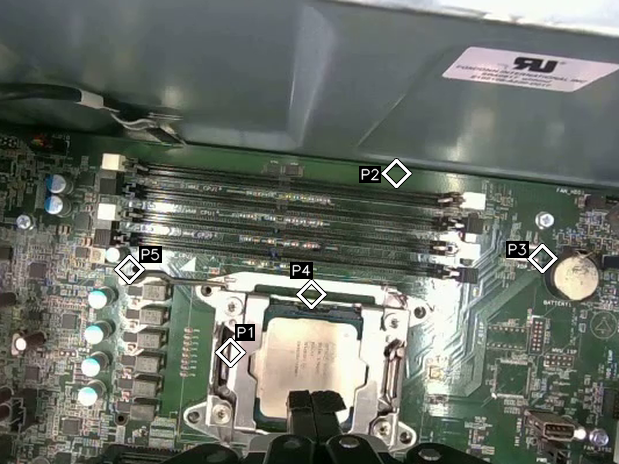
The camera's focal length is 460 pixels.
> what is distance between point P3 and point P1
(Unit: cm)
14.5
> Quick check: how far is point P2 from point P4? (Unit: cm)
6.5
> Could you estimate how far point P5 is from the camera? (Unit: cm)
19.7
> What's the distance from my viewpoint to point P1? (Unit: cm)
19.4
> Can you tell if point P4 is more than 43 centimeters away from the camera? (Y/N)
N
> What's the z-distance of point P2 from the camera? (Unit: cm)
20.5
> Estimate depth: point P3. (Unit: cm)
21.2
